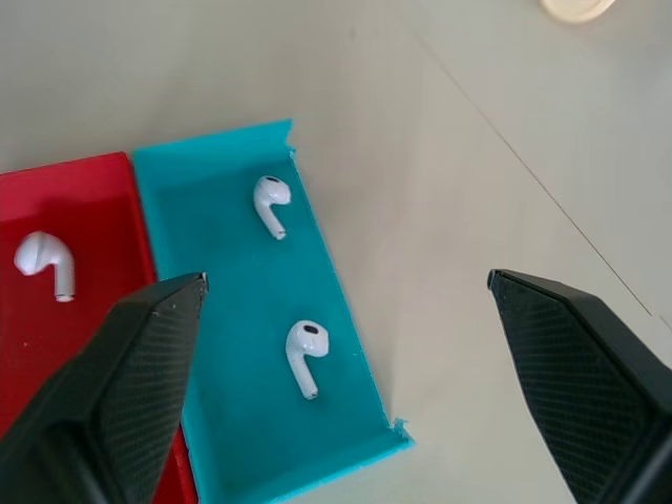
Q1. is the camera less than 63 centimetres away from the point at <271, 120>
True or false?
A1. true

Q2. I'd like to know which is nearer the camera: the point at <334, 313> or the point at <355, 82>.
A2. the point at <334, 313>

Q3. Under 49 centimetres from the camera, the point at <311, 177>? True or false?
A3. true

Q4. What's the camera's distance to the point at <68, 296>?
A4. 21 centimetres

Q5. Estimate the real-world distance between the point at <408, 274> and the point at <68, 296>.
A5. 18 centimetres

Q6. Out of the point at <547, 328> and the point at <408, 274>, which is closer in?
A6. the point at <547, 328>

